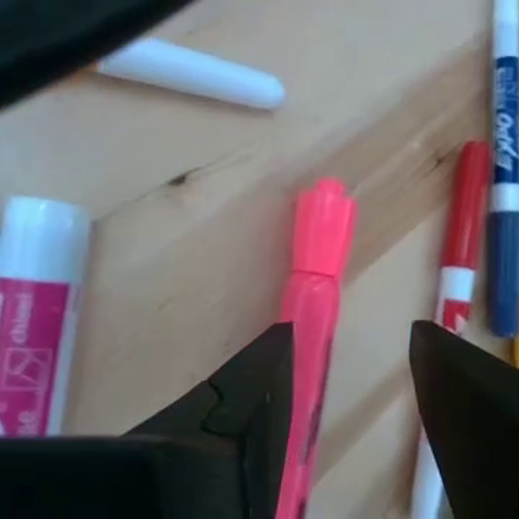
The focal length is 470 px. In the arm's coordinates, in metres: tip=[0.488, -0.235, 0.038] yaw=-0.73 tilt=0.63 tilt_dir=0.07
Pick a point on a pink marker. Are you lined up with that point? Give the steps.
Pink marker: at (326, 215)
Where the gripper would land, going straight down: (318, 339)
Error right in the picture ≈ 0.003 m
Error up in the picture ≈ 0.035 m
Picture right, in the arm's axes = (cos(yaw), sin(yaw)) = (cos(-0.73), sin(-0.73)) = (0.745, -0.667)
Picture up, in the arm's axes = (-sin(yaw), cos(yaw)) = (0.667, 0.745)
Move = error right · picture right + error up · picture up = 0.003 · (0.745, -0.667) + 0.035 · (0.667, 0.745) = (0.026, 0.024) m
Goal = tip + move = (0.488, -0.235) + (0.026, 0.024) = (0.514, -0.211) m
Distance to move = √(0.026² + 0.024²) = 0.035 m
Lined up (within 0.02 m)? 0.035 ≥ 0.02, so no
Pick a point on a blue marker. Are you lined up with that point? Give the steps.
Blue marker: at (505, 221)
Where the gripper would land, going straight down: (318, 339)
Error right in the picture ≈ 0.079 m
Error up in the picture ≈ 0.040 m
Picture right, in the arm's axes = (cos(yaw), sin(yaw)) = (cos(-0.73), sin(-0.73)) = (0.745, -0.667)
Picture up, in the arm's axes = (-sin(yaw), cos(yaw)) = (0.667, 0.745)
Move = error right · picture right + error up · picture up = 0.079 · (0.745, -0.667) + 0.040 · (0.667, 0.745) = (0.086, -0.023) m
Goal = tip + move = (0.488, -0.235) + (0.086, -0.023) = (0.574, -0.258) m
Distance to move = √(0.086² + (-0.023)²) = 0.089 m
Lined up (within 0.02 m)? 0.089 ≥ 0.02, so no
